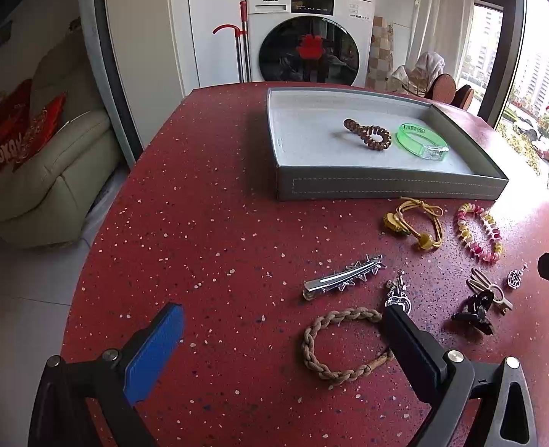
1. From where this photo was taken, how far away is point <333, 146>?
10.2 inches
2. From where this photo was taken, how far away is point <295, 393>?
4.3 inches
3. From where this photo was taken, how far away is point <269, 74>?
41.0 inches
4. From where this photo was taken, how far away is point <377, 125>?
12.1 inches
5. From where this photo was taken, how far away is point <395, 404>?
3.8 inches
6. From where this photo was taken, how far away is point <314, 225>?
7.3 inches
7. distance camera point <383, 227>
7.2 inches
8. Compute the norm of the vector from point <383, 227> to point <295, 393>.
5.7 inches
